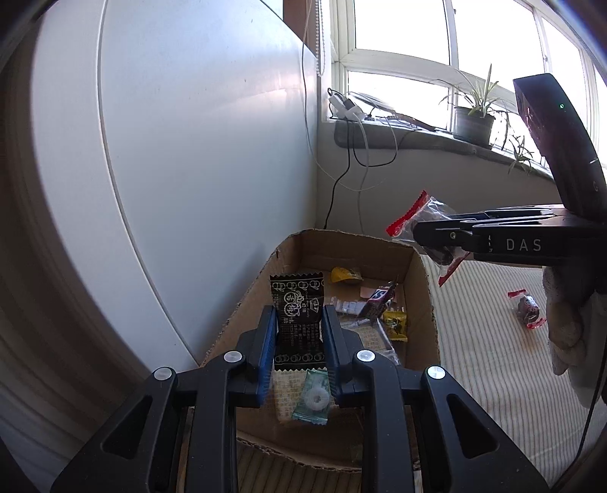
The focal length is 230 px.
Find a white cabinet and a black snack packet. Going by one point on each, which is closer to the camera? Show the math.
White cabinet: pixel (189, 152), depth: about 14.1 cm
Black snack packet: pixel (297, 315), depth: about 11.6 cm
Depths: 11.6 < 14.1
Closer: black snack packet
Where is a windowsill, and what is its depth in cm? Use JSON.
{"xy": [398, 133], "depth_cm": 54.5}
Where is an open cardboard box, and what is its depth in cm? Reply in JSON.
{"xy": [423, 288], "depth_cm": 22.4}
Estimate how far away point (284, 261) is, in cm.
29.2
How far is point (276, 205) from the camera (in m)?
0.346
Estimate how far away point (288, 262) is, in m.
0.303
